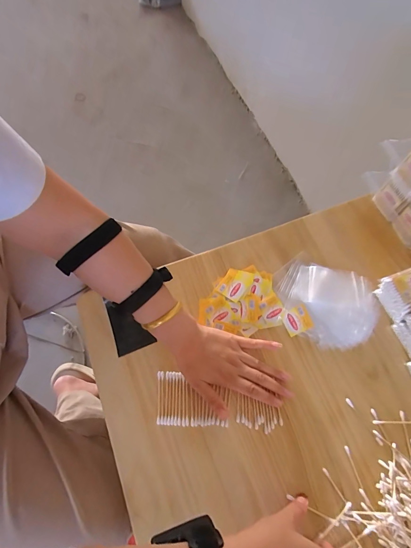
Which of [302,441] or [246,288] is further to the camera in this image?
[246,288]

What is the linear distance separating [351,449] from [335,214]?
38.9 cm

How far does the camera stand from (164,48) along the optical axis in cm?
149.7

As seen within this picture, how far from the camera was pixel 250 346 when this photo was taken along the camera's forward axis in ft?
1.504

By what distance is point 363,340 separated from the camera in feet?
1.549

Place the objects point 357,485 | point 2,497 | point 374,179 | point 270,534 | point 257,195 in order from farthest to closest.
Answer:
point 257,195, point 374,179, point 357,485, point 2,497, point 270,534

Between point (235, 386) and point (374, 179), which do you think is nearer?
point (235, 386)

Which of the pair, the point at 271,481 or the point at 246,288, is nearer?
the point at 271,481

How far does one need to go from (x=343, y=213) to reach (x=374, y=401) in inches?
12.97

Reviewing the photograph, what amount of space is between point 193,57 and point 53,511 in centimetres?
173.0

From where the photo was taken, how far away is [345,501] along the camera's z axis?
0.399 metres

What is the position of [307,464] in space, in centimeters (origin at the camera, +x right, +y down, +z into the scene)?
(14.2, 26.6, 42.0)

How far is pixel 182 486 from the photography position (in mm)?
407

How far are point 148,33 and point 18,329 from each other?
5.513ft

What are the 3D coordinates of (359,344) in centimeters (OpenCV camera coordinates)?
(24.2, 11.0, 47.1)

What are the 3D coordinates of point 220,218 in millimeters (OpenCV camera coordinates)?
(65, -234, 1273)

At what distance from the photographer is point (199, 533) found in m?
0.298

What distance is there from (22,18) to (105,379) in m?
2.055

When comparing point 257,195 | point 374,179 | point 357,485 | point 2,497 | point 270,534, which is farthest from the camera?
point 257,195

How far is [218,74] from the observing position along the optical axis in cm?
140.5

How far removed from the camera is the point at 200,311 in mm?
498

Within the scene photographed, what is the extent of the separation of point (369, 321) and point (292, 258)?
158mm

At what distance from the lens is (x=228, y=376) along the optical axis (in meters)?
0.434
